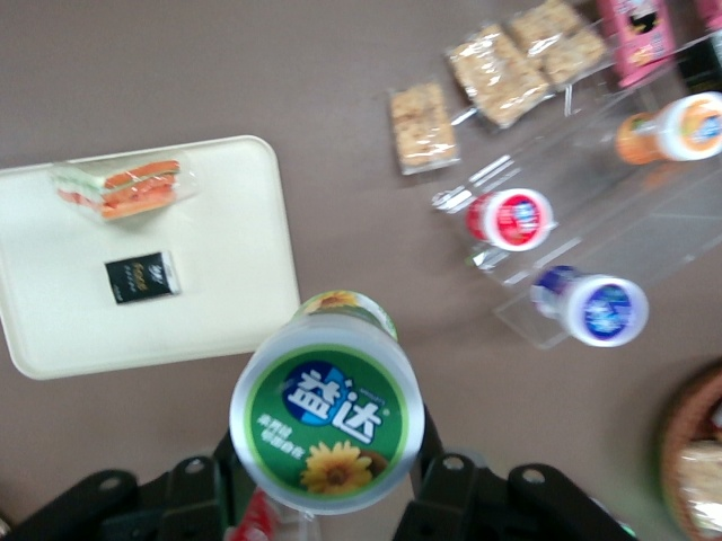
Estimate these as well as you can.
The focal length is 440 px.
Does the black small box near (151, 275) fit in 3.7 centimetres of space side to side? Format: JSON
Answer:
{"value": false}
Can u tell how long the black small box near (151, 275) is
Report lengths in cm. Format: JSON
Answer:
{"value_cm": 8}
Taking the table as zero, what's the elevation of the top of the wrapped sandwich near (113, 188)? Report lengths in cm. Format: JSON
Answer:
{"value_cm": 10}
